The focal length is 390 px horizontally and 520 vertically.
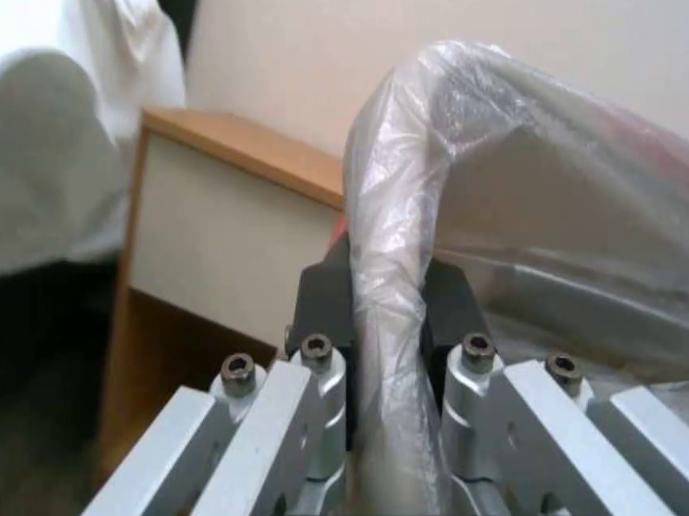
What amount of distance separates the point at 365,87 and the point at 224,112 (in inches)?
10.35

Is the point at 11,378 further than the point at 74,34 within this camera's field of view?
Yes

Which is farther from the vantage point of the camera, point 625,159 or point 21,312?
point 21,312

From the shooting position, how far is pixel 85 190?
294 millimetres

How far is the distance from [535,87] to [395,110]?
0.178 ft

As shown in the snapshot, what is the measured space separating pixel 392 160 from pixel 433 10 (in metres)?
0.698

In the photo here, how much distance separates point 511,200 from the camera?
0.481 ft

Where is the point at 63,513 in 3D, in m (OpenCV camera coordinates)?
(-0.390, 0.267, 0.538)

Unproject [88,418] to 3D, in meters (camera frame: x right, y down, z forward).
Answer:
(-0.436, 0.205, 0.660)

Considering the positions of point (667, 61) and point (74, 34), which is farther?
point (667, 61)

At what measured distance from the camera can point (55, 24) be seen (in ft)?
0.544

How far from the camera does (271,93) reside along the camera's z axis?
74.5 cm

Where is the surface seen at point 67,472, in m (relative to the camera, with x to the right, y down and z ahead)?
(-0.416, 0.242, 0.582)

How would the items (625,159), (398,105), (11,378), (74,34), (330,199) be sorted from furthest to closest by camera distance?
1. (11,378)
2. (330,199)
3. (74,34)
4. (625,159)
5. (398,105)

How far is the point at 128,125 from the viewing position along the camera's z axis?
53.8cm

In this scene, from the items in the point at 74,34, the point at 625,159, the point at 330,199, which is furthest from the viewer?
the point at 330,199

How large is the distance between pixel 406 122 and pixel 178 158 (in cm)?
39.2

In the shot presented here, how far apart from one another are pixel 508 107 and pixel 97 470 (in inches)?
24.96

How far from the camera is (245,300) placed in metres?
0.471

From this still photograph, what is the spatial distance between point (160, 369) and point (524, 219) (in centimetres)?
62.9

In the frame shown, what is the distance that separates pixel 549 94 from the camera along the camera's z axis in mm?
131

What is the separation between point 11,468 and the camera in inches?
21.61

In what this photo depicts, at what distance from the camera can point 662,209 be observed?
0.145 meters
